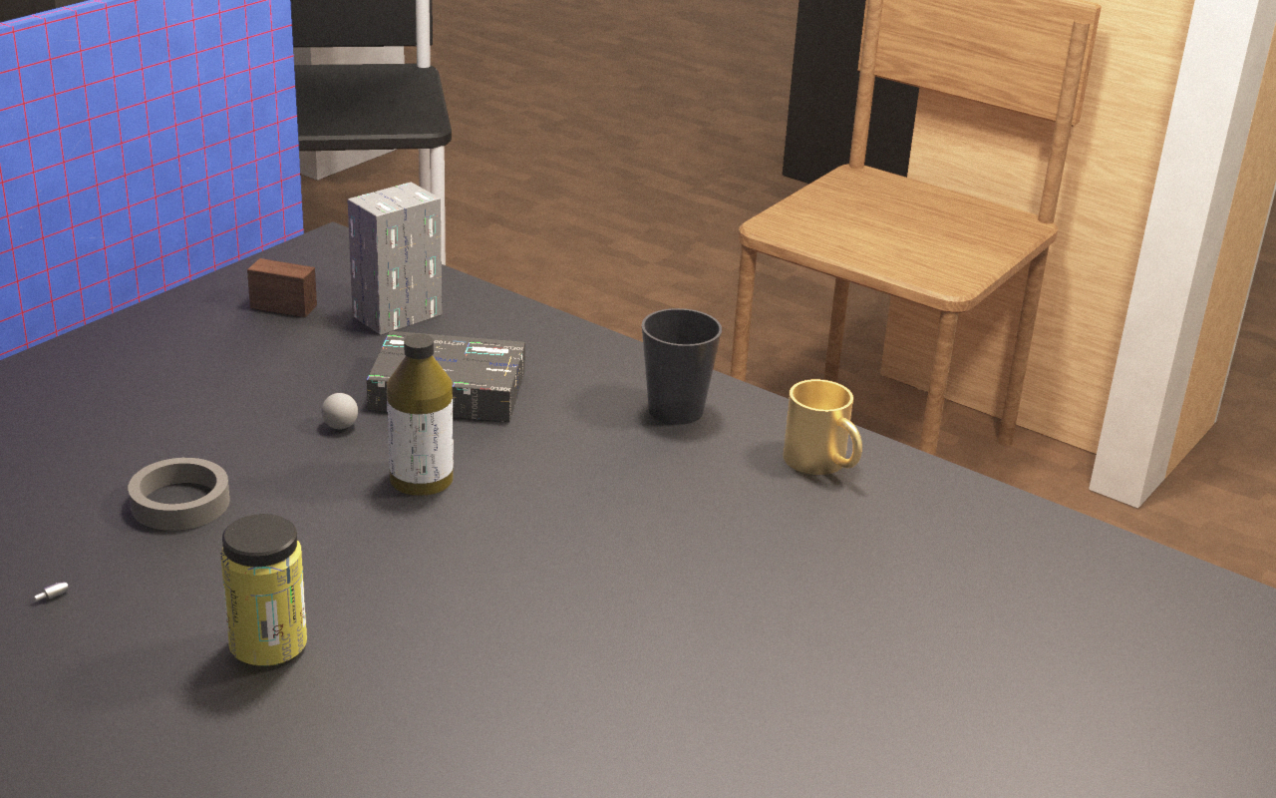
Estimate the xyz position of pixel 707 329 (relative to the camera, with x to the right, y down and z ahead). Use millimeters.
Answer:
(79, -79, 1890)

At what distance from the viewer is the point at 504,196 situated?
4092 mm

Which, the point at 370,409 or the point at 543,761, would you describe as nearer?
the point at 543,761

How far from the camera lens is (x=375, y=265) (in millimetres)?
1995

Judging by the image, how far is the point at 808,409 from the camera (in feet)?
5.812

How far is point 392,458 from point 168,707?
0.390 meters

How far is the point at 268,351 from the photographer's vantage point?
198.8cm

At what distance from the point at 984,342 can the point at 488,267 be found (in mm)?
1146

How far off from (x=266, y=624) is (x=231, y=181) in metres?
0.950

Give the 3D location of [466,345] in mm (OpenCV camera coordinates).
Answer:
(-200, -62, 1939)

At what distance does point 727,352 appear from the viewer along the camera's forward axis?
3443mm

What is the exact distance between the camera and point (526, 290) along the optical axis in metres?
3.646

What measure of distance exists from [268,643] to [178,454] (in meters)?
0.389

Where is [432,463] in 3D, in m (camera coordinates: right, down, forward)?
(-0.212, 0.066, 1.720)

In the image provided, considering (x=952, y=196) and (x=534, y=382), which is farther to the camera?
(x=952, y=196)

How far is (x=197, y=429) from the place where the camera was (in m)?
1.828

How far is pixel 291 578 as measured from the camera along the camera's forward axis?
1451 mm

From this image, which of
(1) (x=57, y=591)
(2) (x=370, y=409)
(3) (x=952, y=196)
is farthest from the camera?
(3) (x=952, y=196)

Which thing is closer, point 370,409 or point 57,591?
point 57,591

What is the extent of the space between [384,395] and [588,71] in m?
3.206

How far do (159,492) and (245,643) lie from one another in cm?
31.3

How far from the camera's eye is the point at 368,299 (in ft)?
6.668

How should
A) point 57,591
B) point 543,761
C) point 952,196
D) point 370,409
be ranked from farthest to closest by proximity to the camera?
point 952,196
point 370,409
point 57,591
point 543,761
